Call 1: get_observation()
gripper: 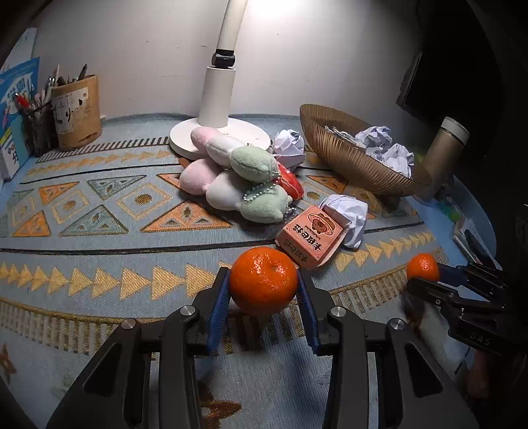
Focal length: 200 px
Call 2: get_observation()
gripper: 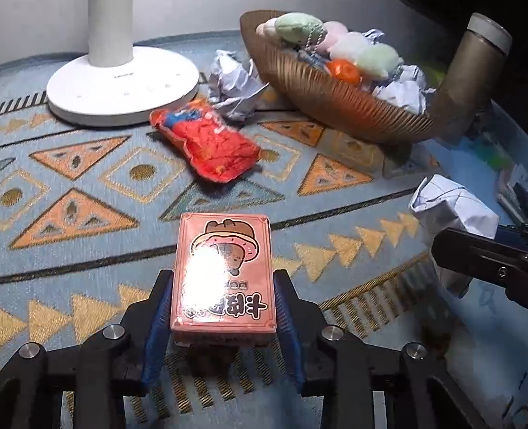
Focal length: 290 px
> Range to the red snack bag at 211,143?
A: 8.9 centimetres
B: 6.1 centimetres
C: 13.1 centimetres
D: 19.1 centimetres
D
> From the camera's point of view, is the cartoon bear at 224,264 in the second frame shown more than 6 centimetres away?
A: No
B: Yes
B
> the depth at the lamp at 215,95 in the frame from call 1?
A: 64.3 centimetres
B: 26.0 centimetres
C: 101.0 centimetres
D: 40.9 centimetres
B
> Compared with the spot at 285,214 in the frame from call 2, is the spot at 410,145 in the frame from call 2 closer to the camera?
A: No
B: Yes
A
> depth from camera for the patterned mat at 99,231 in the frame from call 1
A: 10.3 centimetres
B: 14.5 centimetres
B
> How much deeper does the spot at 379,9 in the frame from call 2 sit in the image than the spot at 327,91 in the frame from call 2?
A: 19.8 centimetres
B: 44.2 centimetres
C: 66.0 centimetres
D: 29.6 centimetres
A
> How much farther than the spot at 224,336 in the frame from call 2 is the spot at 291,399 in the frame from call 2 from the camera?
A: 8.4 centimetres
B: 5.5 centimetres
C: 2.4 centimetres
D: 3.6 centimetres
C
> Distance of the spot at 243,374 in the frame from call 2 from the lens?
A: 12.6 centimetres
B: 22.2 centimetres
A
